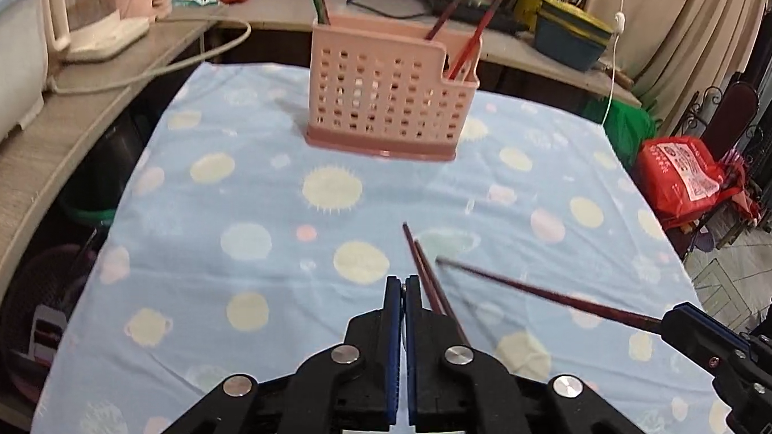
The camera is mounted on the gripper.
[request] Give me the width of the pink perforated utensil basket, please. Tell me briefly.
[reply] 18.0 cm, roughly.
[request] What depth would a depth sensor at the camera report for the pink perforated utensil basket? Tell me briefly.
[reply] I'd say 36.4 cm.
[request] Can you measure the pink perforated utensil basket at [381, 96] to the red bag at [679, 176]? Tell me briefly.
[reply] About 102.4 cm, straight-line.
